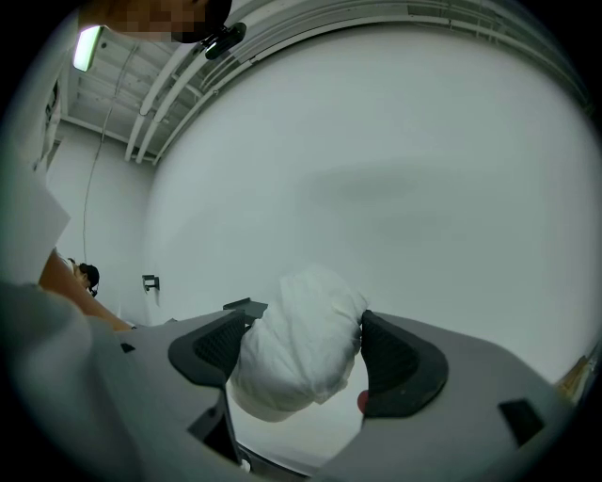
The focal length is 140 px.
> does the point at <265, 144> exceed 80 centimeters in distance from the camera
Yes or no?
no
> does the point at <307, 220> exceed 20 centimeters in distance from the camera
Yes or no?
yes
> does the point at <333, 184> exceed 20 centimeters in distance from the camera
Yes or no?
yes
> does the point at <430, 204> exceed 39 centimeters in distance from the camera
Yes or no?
no
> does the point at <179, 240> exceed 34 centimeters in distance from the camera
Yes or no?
yes
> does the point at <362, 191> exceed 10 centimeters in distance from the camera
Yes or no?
yes
